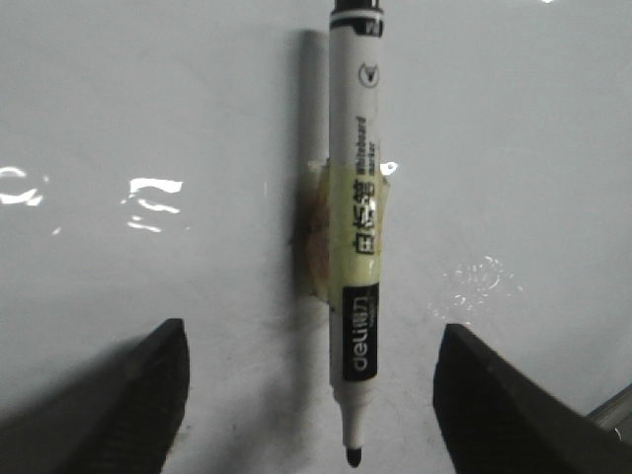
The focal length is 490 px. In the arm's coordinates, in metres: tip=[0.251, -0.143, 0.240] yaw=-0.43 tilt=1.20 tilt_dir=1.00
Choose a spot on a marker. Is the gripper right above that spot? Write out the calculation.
Marker: at (358, 246)
Spot straight below the gripper: (250, 439)
Gap right in the image ≈ 0.009 m
Gap up in the image ≈ 0.029 m
Image right, in the arm's axes = (cos(yaw), sin(yaw)) = (cos(-0.43), sin(-0.43)) = (0.909, -0.417)
Image up, in the arm's axes = (-sin(yaw), cos(yaw)) = (0.417, 0.909)
Move = gap right * image right + gap up * image up = 0.009 * (0.909, -0.417) + 0.029 * (0.417, 0.909) = (0.020, 0.023) m
Target = tip + move = (0.251, -0.143) + (0.020, 0.023) = (0.271, -0.120) m
Distance to move = sqrt(0.020^2 + 0.023^2) = 0.030 m
Lined up (within 0.02 m)? 0.030 >= 0.02, so no
